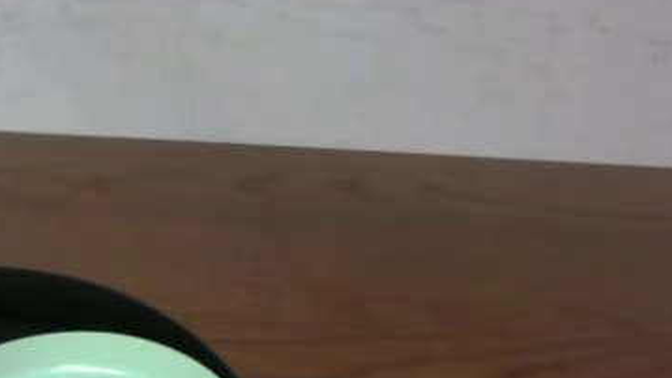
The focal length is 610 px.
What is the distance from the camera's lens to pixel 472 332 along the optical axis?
40.3 centimetres

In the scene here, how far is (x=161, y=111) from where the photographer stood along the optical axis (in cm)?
57.9

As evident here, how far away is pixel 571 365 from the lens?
15.30 inches

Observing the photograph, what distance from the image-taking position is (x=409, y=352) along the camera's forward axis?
37.3cm

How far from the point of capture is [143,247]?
0.43m

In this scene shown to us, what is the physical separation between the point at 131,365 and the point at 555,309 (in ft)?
0.95

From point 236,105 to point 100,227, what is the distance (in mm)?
201

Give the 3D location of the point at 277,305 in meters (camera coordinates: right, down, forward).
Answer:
(-0.039, 0.076, 0.393)

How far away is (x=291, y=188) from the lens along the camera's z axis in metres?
0.55

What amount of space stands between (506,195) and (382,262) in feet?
0.61

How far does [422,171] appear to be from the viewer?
61.8 centimetres

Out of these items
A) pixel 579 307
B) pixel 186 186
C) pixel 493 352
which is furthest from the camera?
pixel 186 186

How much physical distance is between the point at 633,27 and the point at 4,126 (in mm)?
608

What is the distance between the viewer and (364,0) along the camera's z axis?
0.57m

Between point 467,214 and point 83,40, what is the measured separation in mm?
378

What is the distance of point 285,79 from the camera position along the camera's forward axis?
1.922ft

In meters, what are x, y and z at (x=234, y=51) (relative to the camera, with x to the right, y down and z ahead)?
(-0.095, -0.128, 0.564)

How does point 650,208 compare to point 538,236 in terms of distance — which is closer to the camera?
point 538,236

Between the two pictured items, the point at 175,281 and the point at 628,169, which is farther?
the point at 628,169

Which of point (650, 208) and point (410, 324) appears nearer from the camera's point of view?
point (410, 324)

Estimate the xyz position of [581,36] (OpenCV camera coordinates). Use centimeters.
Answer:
(22.3, -14.1, 62.2)

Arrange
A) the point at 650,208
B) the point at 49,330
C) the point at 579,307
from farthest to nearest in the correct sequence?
the point at 650,208, the point at 579,307, the point at 49,330

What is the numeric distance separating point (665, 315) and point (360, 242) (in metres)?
0.21
